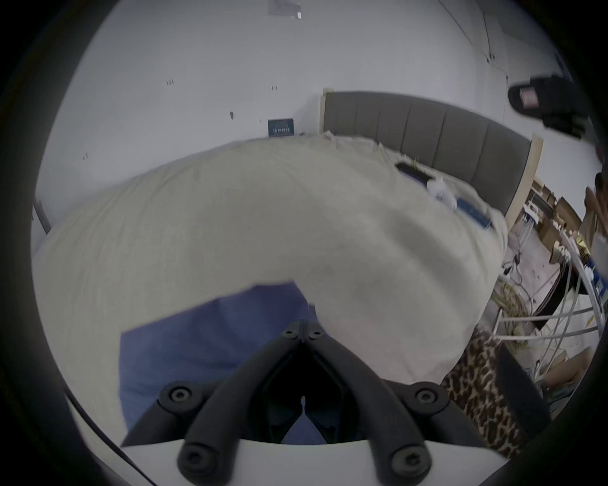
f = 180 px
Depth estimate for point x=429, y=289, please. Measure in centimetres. Point x=429, y=289 sits about 21.4cm away.
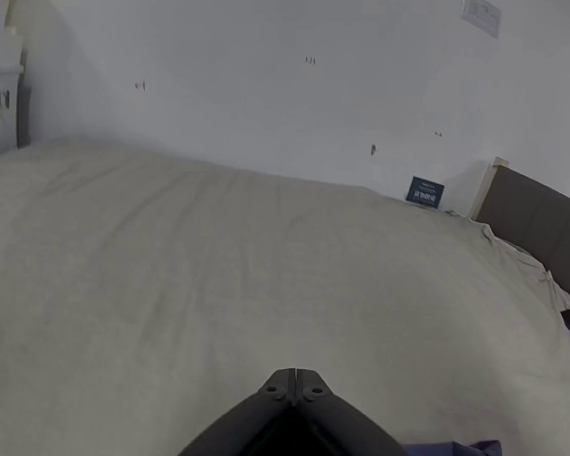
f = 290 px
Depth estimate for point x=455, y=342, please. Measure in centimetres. Point x=455, y=342 sits about 41.1cm away.
